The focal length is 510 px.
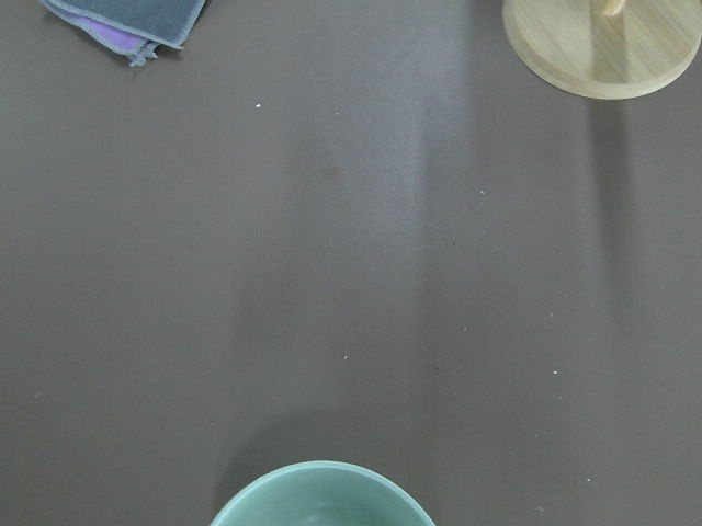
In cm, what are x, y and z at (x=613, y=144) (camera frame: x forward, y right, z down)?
(36.9, 19.0, -8.6)

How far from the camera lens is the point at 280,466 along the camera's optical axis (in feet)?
1.034

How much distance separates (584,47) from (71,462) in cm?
46.1

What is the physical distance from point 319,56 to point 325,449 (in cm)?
29.5

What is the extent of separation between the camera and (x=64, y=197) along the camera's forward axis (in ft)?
1.237

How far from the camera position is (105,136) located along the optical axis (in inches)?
15.41

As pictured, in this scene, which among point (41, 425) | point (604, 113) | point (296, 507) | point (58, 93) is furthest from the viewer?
point (58, 93)

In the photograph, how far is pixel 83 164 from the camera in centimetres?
38.5

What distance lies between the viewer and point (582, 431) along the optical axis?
1.025 ft

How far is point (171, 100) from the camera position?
39.9cm

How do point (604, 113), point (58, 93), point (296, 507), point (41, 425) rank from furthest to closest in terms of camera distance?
1. point (58, 93)
2. point (604, 113)
3. point (41, 425)
4. point (296, 507)

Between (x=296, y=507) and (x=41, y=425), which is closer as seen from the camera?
(x=296, y=507)

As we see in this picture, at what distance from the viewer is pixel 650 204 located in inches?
13.93

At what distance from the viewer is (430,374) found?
32.7 cm

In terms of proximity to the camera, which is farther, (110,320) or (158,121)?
(158,121)

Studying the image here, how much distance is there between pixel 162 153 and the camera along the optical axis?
1.261ft

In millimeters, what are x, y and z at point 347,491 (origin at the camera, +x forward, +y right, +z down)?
(276, -3, 126)

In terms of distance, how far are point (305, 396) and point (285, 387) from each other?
14mm

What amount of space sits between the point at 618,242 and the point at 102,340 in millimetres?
357

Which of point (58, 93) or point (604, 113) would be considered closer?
point (604, 113)

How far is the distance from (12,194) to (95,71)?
118 millimetres

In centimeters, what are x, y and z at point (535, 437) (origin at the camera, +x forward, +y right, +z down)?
(31.3, 11.3, 10.9)

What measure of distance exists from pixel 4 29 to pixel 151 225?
0.775 feet
